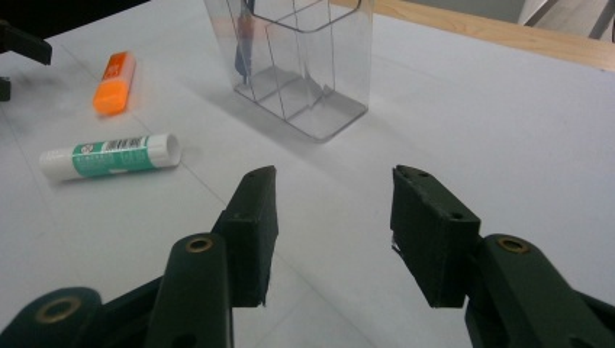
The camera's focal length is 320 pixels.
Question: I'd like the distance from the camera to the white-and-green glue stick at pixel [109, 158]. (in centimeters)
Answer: Approximately 22.8 cm

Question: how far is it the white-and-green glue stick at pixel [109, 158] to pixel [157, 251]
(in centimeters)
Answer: Approximately 8.6 cm

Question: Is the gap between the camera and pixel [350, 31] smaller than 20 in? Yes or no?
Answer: Yes

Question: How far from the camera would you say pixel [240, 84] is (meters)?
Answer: Approximately 0.290 m

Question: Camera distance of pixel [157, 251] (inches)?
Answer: Approximately 7.6 in

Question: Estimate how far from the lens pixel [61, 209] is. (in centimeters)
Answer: Approximately 22.6 cm

